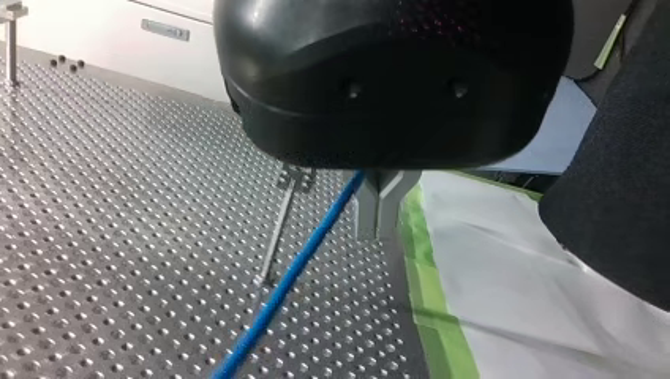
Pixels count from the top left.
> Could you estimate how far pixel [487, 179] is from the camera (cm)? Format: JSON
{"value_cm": 91.7}
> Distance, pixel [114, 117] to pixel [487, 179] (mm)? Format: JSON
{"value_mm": 647}
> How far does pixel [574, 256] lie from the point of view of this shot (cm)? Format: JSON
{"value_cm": 79.0}
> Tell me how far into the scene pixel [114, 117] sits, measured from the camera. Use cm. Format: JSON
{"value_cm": 65.7}
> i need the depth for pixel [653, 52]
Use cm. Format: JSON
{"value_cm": 73.1}
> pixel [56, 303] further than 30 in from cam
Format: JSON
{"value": false}
